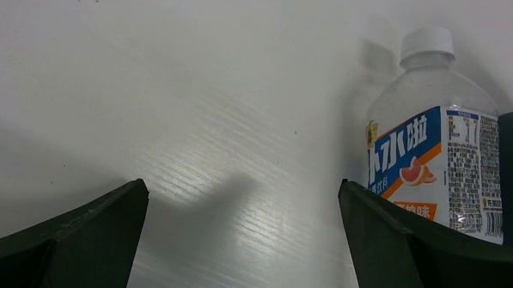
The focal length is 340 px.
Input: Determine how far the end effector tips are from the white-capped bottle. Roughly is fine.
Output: 106 millimetres.
